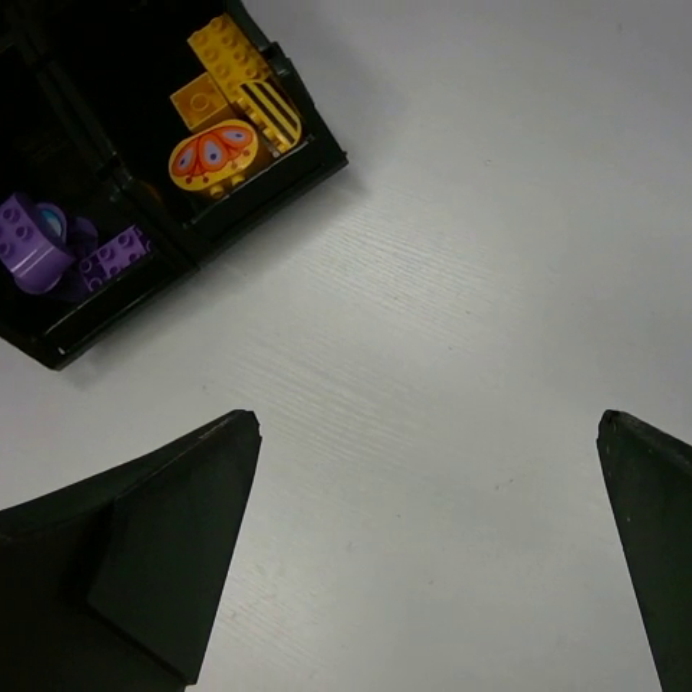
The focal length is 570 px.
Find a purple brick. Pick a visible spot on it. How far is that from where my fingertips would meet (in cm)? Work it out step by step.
Where the fingertips would meet: at (424, 423), depth ≈ 14.9 cm
Purple brick: at (18, 234), depth ≈ 35.5 cm
Ahead = object depth - fingertip depth = 35.5 - 14.9 = 20.6 cm
Right of the fingertips ≈ -25.7 cm
Down from the fingertips ≈ -9.0 cm
Straight-line distance = √(ahead² + right² + down²) = √(20.6² + (-25.7)² + (-9.0)²) = 34.1 cm
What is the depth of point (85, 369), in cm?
39.8
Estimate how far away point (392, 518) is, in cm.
35.0
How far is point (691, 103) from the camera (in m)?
0.368
